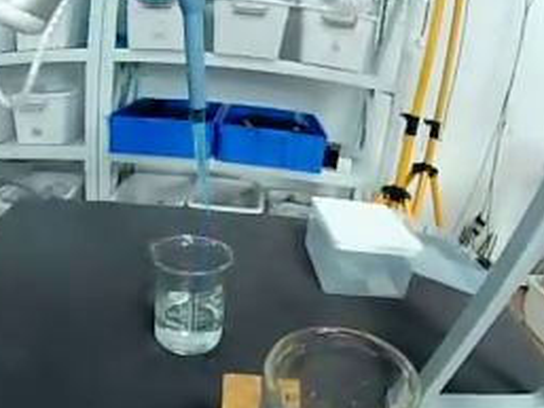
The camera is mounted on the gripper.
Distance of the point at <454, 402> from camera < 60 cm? yes
